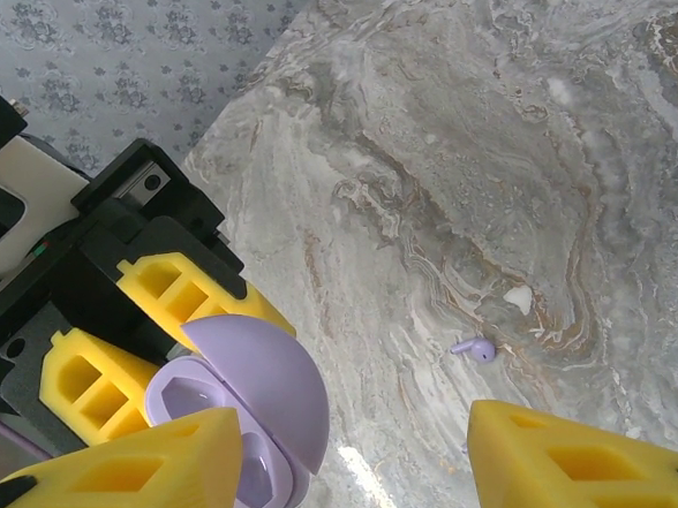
Measured from the camera, the spot at x=113, y=89 is 0.629 m away.
Measured point to point, the case at x=249, y=421 and the spot at x=390, y=310 are 0.277 m apart.
Of the spot at x=607, y=195 and the spot at x=390, y=310, the camera is closer to the spot at x=607, y=195.
Between the case at x=249, y=421 and the spot at x=422, y=137, the one lying at greater depth is the spot at x=422, y=137.
Comparing how far the spot at x=592, y=333 and the spot at x=150, y=418 are from the camera, the farther is the spot at x=592, y=333.
Seen from the camera, the spot at x=461, y=359 lies at a depth of 0.326 m.
